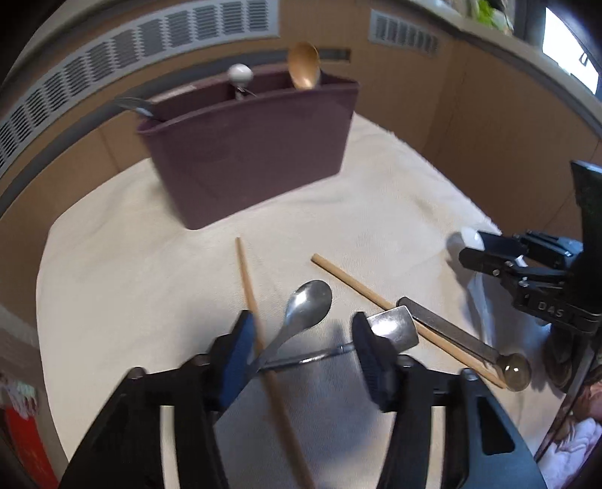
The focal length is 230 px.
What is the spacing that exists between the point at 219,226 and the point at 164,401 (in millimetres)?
161

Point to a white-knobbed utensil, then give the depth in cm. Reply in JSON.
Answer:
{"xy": [239, 75], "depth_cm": 14.9}

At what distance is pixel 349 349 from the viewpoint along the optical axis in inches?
5.67

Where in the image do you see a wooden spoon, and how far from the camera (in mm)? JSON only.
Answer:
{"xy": [302, 71], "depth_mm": 164}

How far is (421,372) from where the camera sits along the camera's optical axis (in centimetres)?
6.7

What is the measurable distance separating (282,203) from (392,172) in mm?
133

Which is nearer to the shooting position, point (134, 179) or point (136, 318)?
point (136, 318)

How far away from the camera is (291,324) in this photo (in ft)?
0.502

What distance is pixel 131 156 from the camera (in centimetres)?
25.6

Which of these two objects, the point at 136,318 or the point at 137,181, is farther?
the point at 137,181

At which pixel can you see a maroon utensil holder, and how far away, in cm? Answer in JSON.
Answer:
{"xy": [245, 149], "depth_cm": 15.5}

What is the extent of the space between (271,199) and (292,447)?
20.5 cm

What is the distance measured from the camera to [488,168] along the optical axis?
502 millimetres

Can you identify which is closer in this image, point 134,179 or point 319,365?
point 319,365

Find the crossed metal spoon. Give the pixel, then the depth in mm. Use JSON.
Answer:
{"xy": [301, 312], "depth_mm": 158}

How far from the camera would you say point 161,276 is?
0.168 m

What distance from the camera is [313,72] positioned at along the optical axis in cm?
16.9

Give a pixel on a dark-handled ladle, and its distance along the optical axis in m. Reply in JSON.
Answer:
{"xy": [450, 331], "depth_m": 0.147}

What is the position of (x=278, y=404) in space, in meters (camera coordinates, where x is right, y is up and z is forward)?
(-0.015, -0.095, 0.123)

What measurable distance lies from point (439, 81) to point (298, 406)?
0.812m

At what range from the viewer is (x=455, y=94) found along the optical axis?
0.459 metres

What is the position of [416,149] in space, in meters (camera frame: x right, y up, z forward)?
(0.394, 0.363, 0.669)
